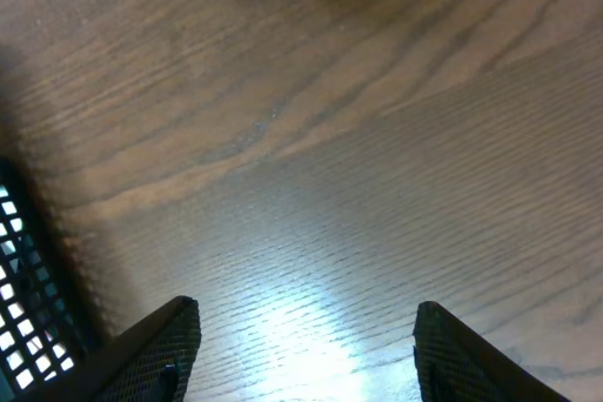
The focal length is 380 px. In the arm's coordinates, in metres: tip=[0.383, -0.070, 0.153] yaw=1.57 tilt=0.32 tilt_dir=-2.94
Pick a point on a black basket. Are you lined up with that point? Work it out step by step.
Black basket: pixel (8, 308)
Spot straight below the gripper: (322, 212)
Error right in the image ~ -0.182 m
Error up in the image ~ -0.050 m
Image right, in the arm's axes = (cos(yaw), sin(yaw)) = (cos(1.57), sin(1.57)) = (0.001, 1.000)
Image up, in the arm's axes = (-sin(yaw), cos(yaw)) = (-1.000, 0.001)
Move = error right * image right + error up * image up = -0.182 * (0.001, 1.000) + (-0.050) * (-1.000, 0.001) = (0.050, -0.182) m
New position = tip + move = (0.383, -0.070) + (0.050, -0.182) = (0.433, -0.252) m
Length of the move = sqrt(0.050**2 + (-0.182)**2) = 0.189 m
Lined up (within 0.02 m)? 0.189 >= 0.02, so no
